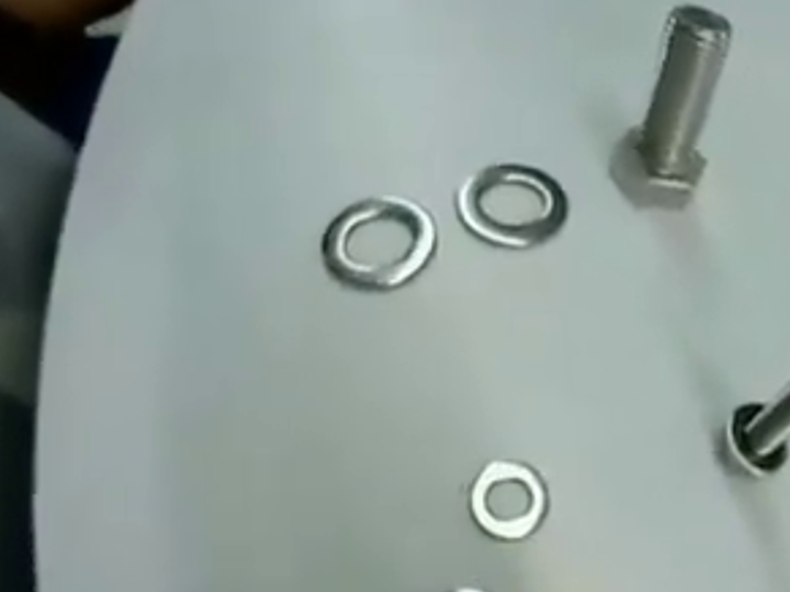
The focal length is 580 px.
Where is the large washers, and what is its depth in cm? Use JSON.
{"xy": [340, 243], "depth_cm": 17.7}
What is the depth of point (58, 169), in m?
0.222
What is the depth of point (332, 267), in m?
0.172
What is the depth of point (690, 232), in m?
0.175
